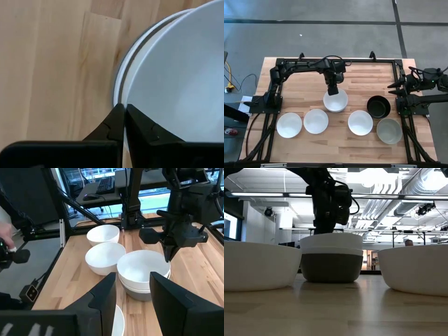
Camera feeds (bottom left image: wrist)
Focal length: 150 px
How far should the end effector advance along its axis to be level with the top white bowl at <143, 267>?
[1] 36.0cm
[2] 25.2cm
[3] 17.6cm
1
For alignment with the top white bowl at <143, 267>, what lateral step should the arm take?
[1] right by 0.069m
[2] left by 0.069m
1
